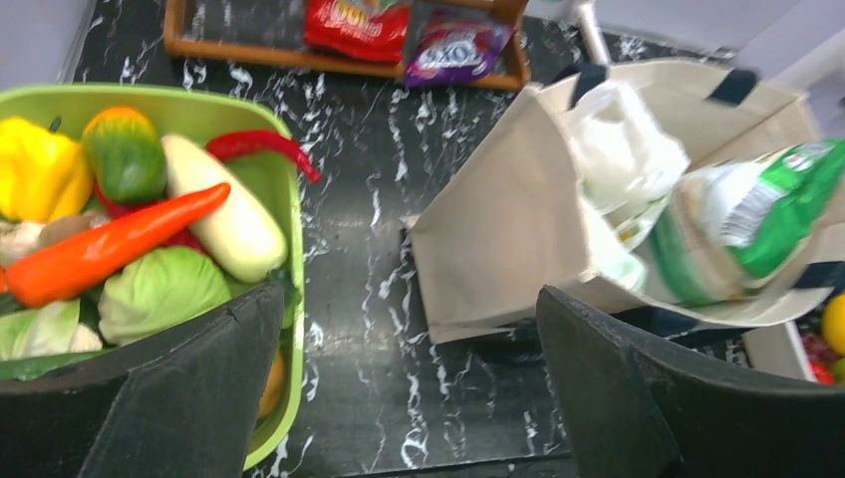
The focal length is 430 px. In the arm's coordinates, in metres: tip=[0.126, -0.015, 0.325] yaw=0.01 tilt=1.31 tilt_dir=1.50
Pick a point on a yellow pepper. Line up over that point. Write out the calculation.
Yellow pepper: at (35, 169)
Where the gripper would land: (324, 387)
Gap right in the image ~ -0.268 m
Gap up in the image ~ 0.166 m
Image right, in the arm's axes = (cos(yaw), sin(yaw)) = (cos(0.01), sin(0.01)) = (1.000, 0.010)
Image up, in the arm's axes = (-sin(yaw), cos(yaw)) = (-0.010, 1.000)
Move = gap right * image right + gap up * image up = -0.268 * (1.000, 0.010) + 0.166 * (-0.010, 1.000) = (-0.270, 0.163) m
Goal = tip + move = (0.126, -0.015) + (-0.270, 0.163) = (-0.144, 0.148) m
Length of the move = sqrt((-0.270)**2 + 0.163**2) = 0.315 m
Already lined up (within 0.02 m)? 0.315 >= 0.02, so no
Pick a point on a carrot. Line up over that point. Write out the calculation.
Carrot: at (110, 249)
Where the gripper would land: (324, 387)
Gap right in the image ~ -0.183 m
Gap up in the image ~ 0.089 m
Image right, in the arm's axes = (cos(yaw), sin(yaw)) = (cos(0.01), sin(0.01)) = (1.000, 0.010)
Image up, in the arm's axes = (-sin(yaw), cos(yaw)) = (-0.010, 1.000)
Move = gap right * image right + gap up * image up = -0.183 * (1.000, 0.010) + 0.089 * (-0.010, 1.000) = (-0.184, 0.087) m
Goal = tip + move = (0.126, -0.015) + (-0.184, 0.087) = (-0.058, 0.072) m
Length of the move = sqrt((-0.184)**2 + 0.087**2) = 0.204 m
Already lined up (within 0.02 m)? 0.204 >= 0.02, so no
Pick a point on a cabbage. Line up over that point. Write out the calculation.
Cabbage: at (159, 294)
Where the gripper would land: (324, 387)
Gap right in the image ~ -0.141 m
Gap up in the image ~ 0.057 m
Image right, in the arm's axes = (cos(yaw), sin(yaw)) = (cos(0.01), sin(0.01)) = (1.000, 0.010)
Image up, in the arm's axes = (-sin(yaw), cos(yaw)) = (-0.010, 1.000)
Move = gap right * image right + gap up * image up = -0.141 * (1.000, 0.010) + 0.057 * (-0.010, 1.000) = (-0.142, 0.056) m
Goal = tip + move = (0.126, -0.015) + (-0.142, 0.056) = (-0.016, 0.041) m
Length of the move = sqrt((-0.142)**2 + 0.056**2) = 0.153 m
Already lined up (within 0.02 m)? 0.153 >= 0.02, so no
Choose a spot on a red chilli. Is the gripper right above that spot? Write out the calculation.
Red chilli: at (264, 144)
Where the gripper would land: (324, 387)
Gap right in the image ~ -0.084 m
Gap up in the image ~ 0.218 m
Image right, in the arm's axes = (cos(yaw), sin(yaw)) = (cos(0.01), sin(0.01)) = (1.000, 0.010)
Image up, in the arm's axes = (-sin(yaw), cos(yaw)) = (-0.010, 1.000)
Move = gap right * image right + gap up * image up = -0.084 * (1.000, 0.010) + 0.218 * (-0.010, 1.000) = (-0.086, 0.217) m
Goal = tip + move = (0.126, -0.015) + (-0.086, 0.217) = (0.040, 0.202) m
Length of the move = sqrt((-0.086)**2 + 0.217**2) = 0.233 m
Lined up (within 0.02 m)? 0.233 >= 0.02, so no
